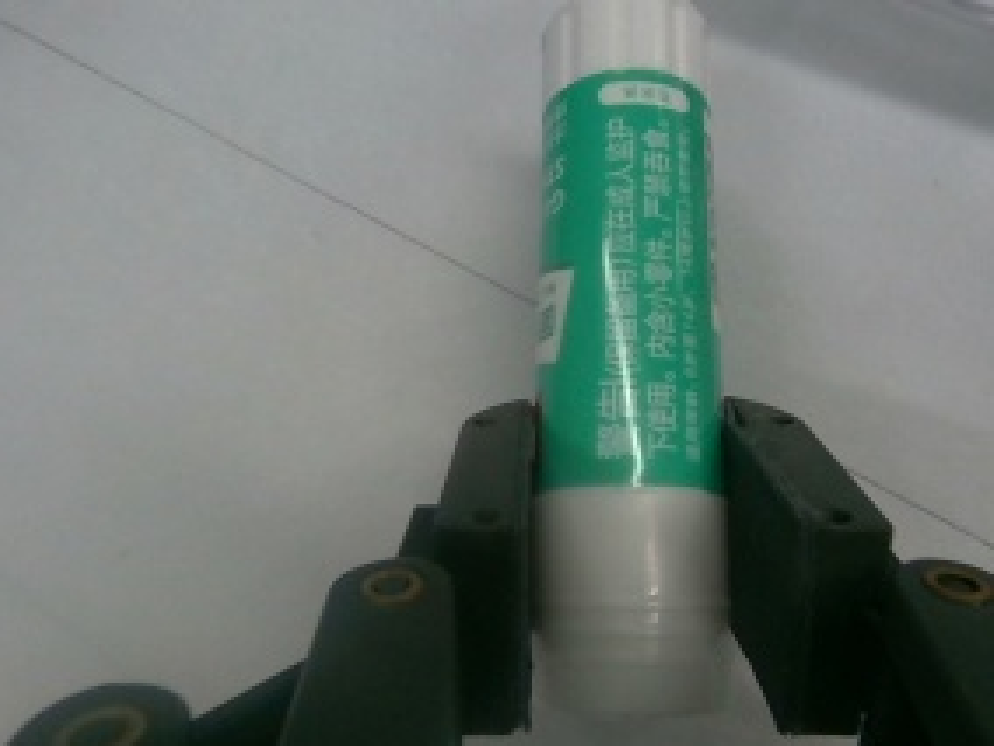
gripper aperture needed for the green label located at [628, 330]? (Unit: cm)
1.9
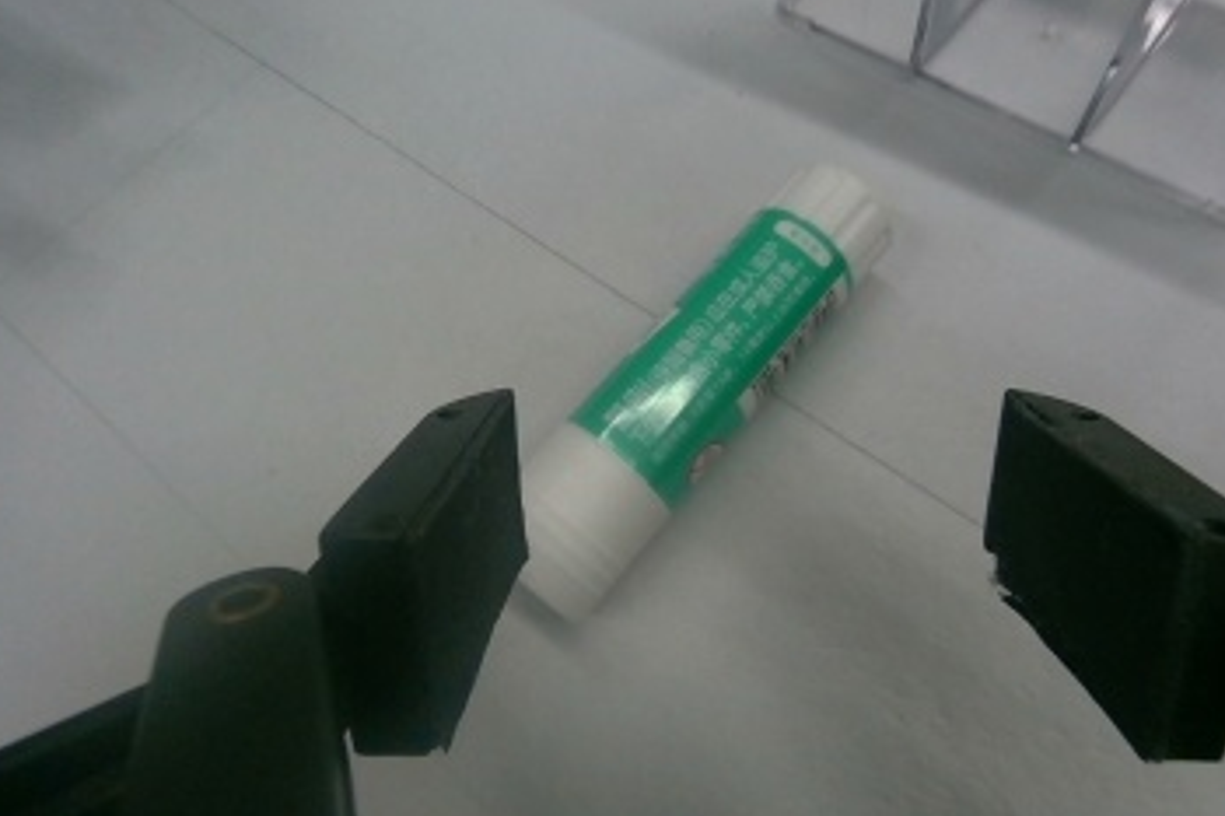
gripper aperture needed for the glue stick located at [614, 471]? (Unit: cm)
2.2
